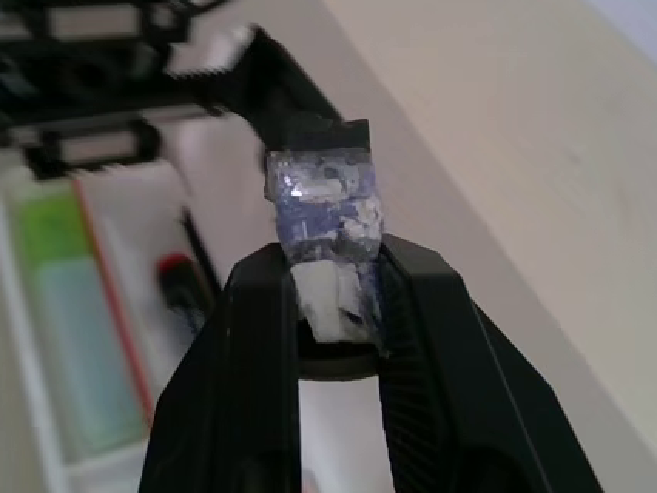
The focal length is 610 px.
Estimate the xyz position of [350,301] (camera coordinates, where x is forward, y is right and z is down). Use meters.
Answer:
(0.088, 0.003, 0.008)

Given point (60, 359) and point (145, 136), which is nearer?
point (145, 136)

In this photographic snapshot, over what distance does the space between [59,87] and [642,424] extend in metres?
0.36

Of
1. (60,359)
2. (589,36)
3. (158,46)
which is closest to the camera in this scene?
(158,46)

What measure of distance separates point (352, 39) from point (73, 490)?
38.4cm

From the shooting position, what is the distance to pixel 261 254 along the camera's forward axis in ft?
0.30

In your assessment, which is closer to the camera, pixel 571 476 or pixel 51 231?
pixel 571 476

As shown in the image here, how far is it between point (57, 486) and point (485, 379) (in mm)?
211

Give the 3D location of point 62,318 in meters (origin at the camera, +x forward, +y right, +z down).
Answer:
(0.263, -0.118, 0.032)

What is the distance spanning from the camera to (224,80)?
0.17 metres

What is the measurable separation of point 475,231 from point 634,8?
40.4 cm

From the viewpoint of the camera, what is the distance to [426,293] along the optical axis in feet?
0.25

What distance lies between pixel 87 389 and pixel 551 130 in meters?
0.42

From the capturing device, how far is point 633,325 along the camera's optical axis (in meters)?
0.42

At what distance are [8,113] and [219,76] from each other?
0.187 feet

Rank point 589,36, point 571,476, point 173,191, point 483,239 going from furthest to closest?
point 589,36 → point 483,239 → point 173,191 → point 571,476

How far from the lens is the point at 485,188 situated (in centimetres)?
44.3

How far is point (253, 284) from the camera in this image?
7.9 cm

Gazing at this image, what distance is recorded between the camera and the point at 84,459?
23.7 cm

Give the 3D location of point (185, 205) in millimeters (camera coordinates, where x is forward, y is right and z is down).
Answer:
(318, -76, -22)

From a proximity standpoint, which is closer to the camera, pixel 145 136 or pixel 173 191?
pixel 145 136

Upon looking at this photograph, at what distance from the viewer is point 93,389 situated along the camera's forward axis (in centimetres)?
25.3

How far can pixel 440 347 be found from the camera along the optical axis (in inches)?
2.74
